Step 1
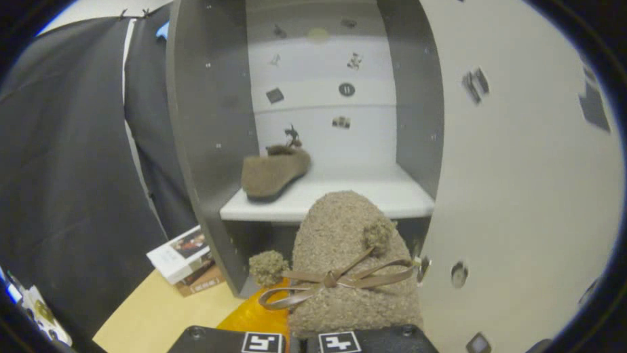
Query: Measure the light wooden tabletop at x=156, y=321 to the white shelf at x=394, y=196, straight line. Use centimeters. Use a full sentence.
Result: The real-world distance between the light wooden tabletop at x=156, y=321 and the white shelf at x=394, y=196 is approximately 66.3 centimeters.
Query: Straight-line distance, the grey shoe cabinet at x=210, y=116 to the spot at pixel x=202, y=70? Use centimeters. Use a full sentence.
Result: The actual distance between the grey shoe cabinet at x=210, y=116 and the spot at pixel x=202, y=70 is close to 9.0 centimeters.
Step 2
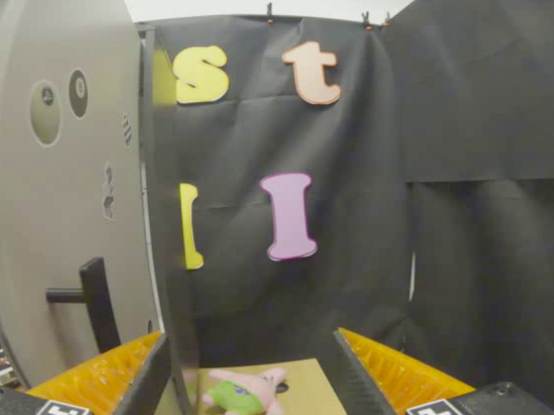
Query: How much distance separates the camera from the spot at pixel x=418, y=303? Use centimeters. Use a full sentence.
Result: Looking through the camera, the spot at pixel x=418, y=303 is about 106.9 centimeters away.
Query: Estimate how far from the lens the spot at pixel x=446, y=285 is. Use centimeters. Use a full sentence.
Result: The z-distance from the camera to the spot at pixel x=446, y=285 is 92.5 centimeters.
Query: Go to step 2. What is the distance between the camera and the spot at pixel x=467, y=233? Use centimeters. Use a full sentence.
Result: From the lens, the spot at pixel x=467, y=233 is about 82.8 centimeters away.
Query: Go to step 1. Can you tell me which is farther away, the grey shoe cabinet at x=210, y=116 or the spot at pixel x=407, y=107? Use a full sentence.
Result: In terms of distance to the camera, between the grey shoe cabinet at x=210, y=116 and the spot at pixel x=407, y=107 the larger belongs to the spot at pixel x=407, y=107.
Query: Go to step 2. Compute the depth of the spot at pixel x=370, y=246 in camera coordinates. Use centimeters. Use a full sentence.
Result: The spot at pixel x=370, y=246 lies at roughly 109.7 centimeters from the camera.
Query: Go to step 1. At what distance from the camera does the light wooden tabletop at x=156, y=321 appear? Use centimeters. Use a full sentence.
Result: From the lens, the light wooden tabletop at x=156, y=321 is about 34.5 centimeters away.
